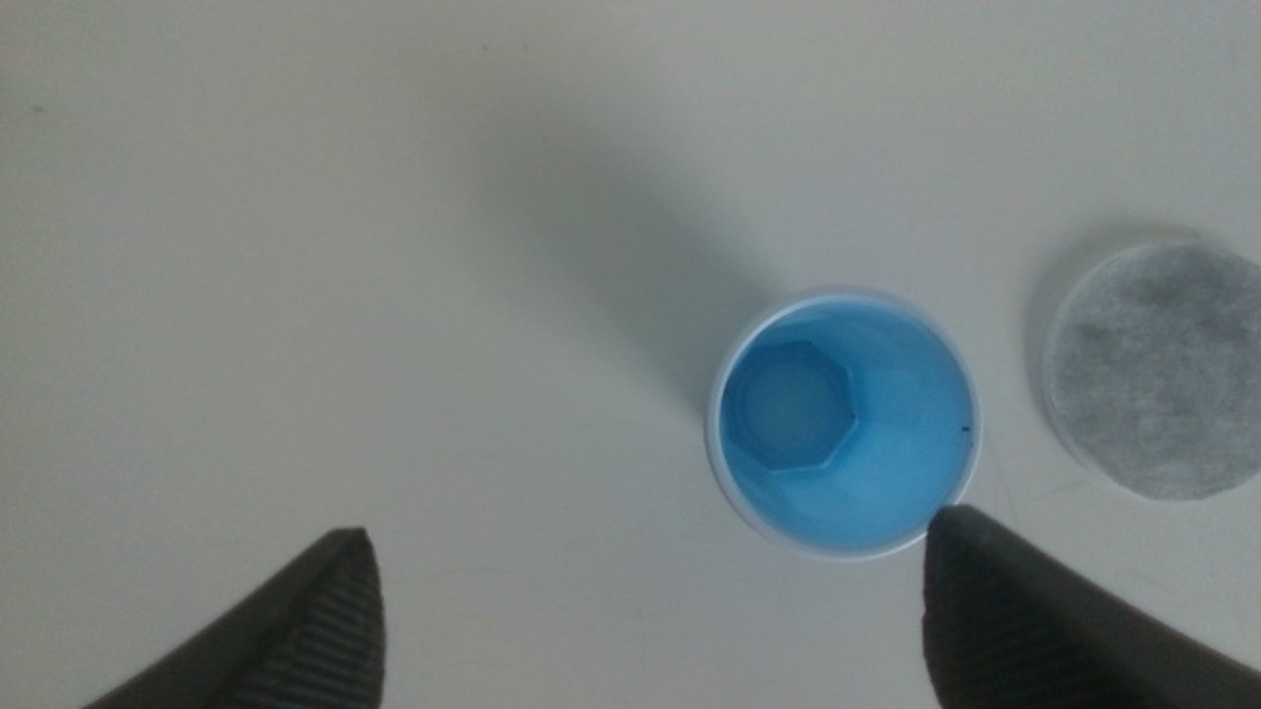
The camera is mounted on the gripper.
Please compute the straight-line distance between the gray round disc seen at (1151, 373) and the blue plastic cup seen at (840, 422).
approx. 109 millimeters
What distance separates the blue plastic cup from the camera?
approx. 313 millimeters
